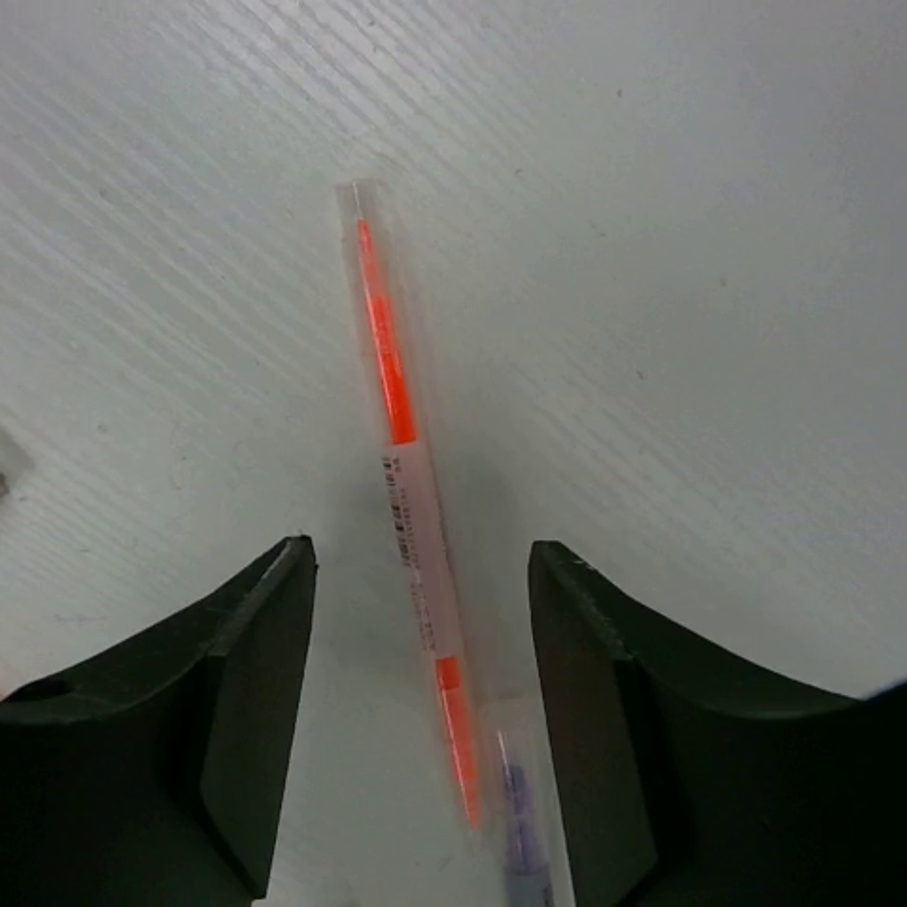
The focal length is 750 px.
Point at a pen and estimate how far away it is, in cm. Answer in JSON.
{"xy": [407, 454], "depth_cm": 15.8}
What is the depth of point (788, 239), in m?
0.152
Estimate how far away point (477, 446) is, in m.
0.159
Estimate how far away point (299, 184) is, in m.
0.147
